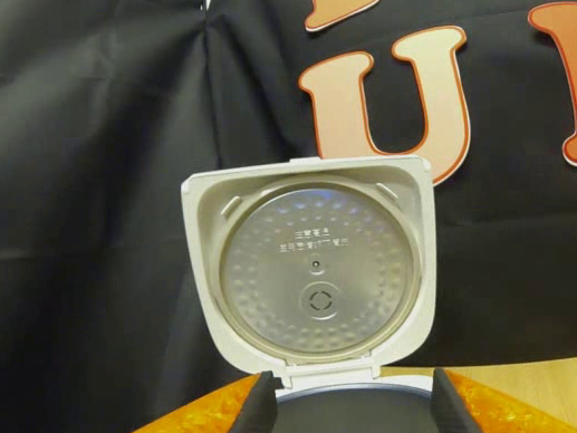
Input: Find the depth of the point at (544, 6).
a: 19.1 cm
b: 37.1 cm
Output: b: 37.1 cm
Input: Estimate depth: the point at (556, 59).
a: 38.2 cm
b: 26.7 cm
c: 18.7 cm
Output: a: 38.2 cm
Input: The point at (175, 321) closer than 140 cm to the lens?
a: No
b: Yes
Output: b: Yes
Input: Work out how far the point at (180, 246) is from the camera's viewpoint.
a: 78.7 cm
b: 45.6 cm
Output: a: 78.7 cm
Input: Work out which of the point at (113, 111) and the point at (477, 368) is closer to the camera.
a: the point at (477, 368)
b: the point at (113, 111)
Output: a: the point at (477, 368)
